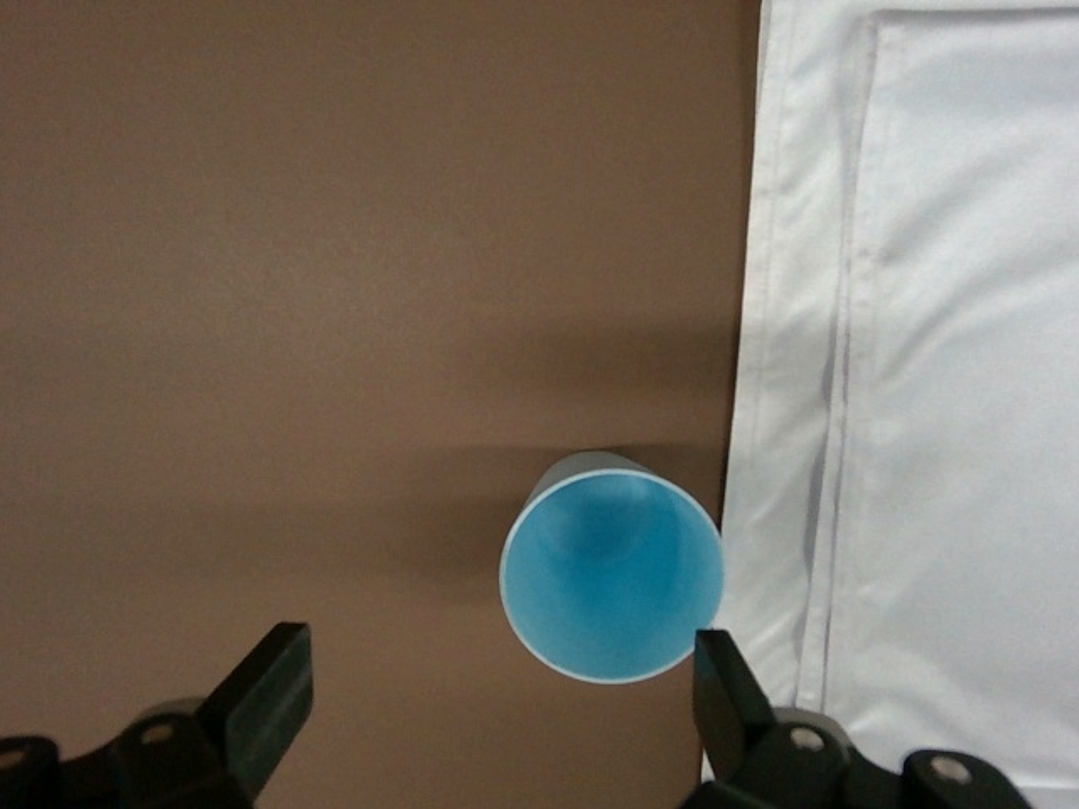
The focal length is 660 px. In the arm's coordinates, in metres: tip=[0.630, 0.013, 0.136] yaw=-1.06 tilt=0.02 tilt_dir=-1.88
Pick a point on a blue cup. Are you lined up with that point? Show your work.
Blue cup: at (612, 557)
Spot straight below the gripper: (513, 565)
Gap right in the image ≈ 0.043 m
Gap up in the image ≈ -0.019 m
Image right, in the arm's axes = (cos(yaw), sin(yaw)) = (cos(-1.06), sin(-1.06)) = (0.489, -0.872)
Image up, in the arm's axes = (-sin(yaw), cos(yaw)) = (0.872, 0.489)
Move = gap right × image right + gap up × image up = 0.043 × (0.489, -0.872) + (-0.019) × (0.872, 0.489) = (0.004, -0.047) m
Target = tip + move = (0.630, 0.013) + (0.004, -0.047) = (0.634, -0.034) m
Length of the move = √(0.004² + (-0.047)²) = 0.047 m
Lined up (within 0.02 m)? 0.047 ≥ 0.02, so no
